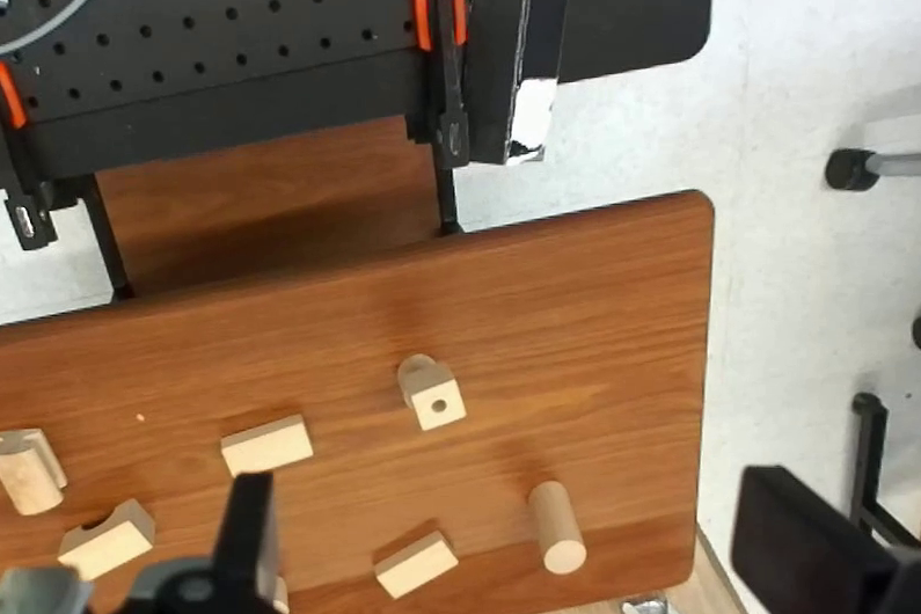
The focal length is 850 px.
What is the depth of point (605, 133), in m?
1.310
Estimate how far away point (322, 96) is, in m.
0.525
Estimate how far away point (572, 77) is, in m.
0.541
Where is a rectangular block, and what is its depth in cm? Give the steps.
Location: (270, 446)
Endpoints: (225, 460), (307, 434)
Size in pixels = √((307 − 225)² + (460 − 434)²) = 86 px
Real size ≈ 6.2 cm
Distance from the camera = focal length × real size / size in pixels = 850 × 6.2 / 86 = 61.3 cm
